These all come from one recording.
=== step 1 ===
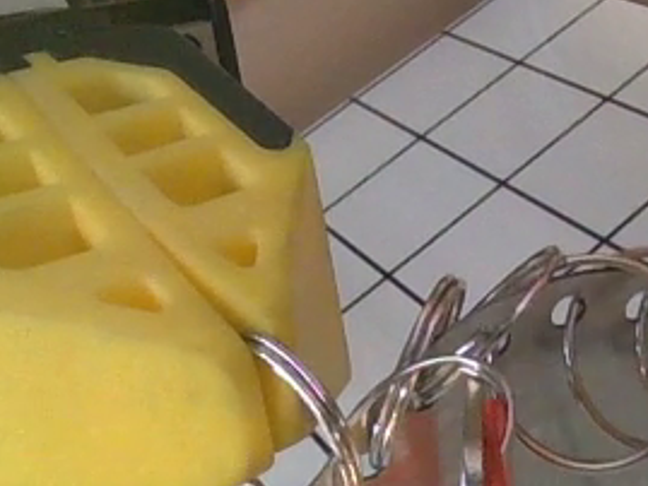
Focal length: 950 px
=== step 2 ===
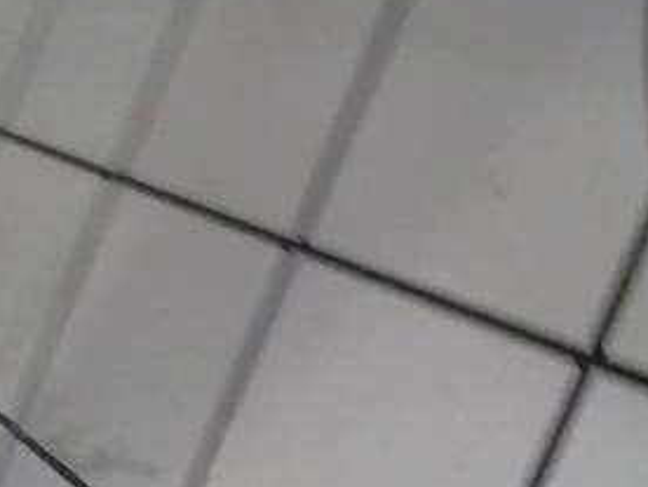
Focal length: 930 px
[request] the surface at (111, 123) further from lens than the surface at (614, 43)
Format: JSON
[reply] {"result": true}
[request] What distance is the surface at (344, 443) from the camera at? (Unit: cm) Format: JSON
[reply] {"result_cm": 24.0}
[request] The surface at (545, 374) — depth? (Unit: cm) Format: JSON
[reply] {"result_cm": 21.0}
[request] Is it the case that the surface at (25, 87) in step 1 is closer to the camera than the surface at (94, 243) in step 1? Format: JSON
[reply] {"result": false}
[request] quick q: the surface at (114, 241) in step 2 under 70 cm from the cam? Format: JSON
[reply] {"result": true}
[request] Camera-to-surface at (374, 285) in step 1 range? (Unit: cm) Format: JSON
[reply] {"result_cm": 61.2}
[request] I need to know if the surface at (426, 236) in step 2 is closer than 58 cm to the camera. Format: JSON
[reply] {"result": true}
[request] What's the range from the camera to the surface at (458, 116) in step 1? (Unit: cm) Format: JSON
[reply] {"result_cm": 70.7}
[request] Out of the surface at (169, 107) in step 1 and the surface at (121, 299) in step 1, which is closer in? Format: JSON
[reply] {"result": "surface at (121, 299) in step 1"}
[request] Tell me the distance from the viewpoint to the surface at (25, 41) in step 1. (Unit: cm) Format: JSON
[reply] {"result_cm": 13.9}
